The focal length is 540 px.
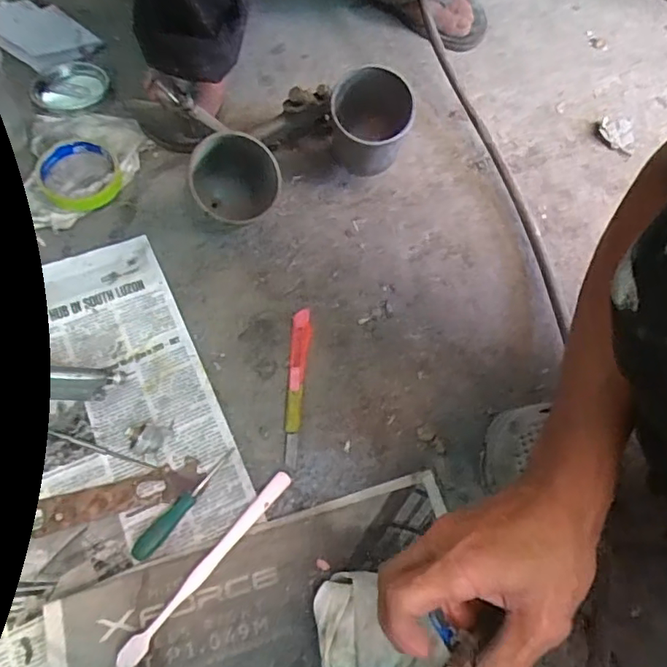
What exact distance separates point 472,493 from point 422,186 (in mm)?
381

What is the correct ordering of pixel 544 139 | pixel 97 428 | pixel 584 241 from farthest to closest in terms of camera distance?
1. pixel 544 139
2. pixel 584 241
3. pixel 97 428

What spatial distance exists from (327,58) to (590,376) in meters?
0.648

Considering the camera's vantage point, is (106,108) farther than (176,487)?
Yes

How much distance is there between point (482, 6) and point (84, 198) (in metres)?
0.697

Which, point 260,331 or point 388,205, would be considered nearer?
point 260,331

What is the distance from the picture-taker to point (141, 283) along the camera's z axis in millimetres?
556

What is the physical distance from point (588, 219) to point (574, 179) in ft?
0.231

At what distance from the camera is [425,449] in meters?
0.500

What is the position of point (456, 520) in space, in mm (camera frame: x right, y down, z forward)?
(73, 111, 321)

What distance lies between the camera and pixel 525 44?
837mm

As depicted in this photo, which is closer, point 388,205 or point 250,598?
point 250,598

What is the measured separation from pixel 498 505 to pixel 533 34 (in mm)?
806

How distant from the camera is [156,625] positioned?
1.351 ft

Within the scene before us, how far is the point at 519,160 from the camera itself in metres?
0.714

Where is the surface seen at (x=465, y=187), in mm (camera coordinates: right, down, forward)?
(165, -184, 679)

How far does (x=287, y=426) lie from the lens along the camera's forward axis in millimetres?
493

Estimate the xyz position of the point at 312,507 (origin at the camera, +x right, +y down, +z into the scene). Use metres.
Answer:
(-0.018, 0.151, 0.468)

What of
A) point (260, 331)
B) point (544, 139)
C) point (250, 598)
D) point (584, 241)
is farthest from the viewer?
point (544, 139)

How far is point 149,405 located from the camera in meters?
0.501

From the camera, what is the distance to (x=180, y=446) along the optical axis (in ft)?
1.586

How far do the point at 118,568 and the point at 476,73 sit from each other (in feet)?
2.553

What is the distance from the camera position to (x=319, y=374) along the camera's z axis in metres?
0.522
